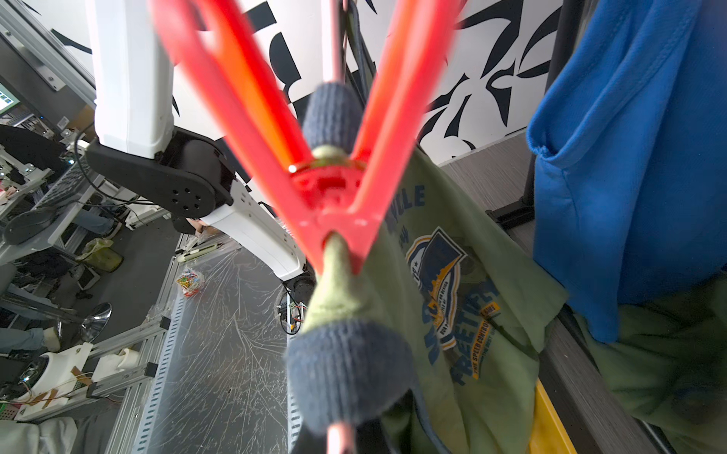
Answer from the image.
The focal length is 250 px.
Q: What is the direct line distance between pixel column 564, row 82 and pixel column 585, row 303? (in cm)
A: 29.1 cm
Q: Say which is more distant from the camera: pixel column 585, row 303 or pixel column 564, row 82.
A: pixel column 585, row 303
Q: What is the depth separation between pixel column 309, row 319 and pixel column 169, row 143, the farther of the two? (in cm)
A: 23.5 cm
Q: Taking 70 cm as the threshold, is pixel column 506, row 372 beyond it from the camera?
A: nope
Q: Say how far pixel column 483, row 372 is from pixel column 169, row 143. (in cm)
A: 50.1 cm
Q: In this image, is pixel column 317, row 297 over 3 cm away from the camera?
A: yep
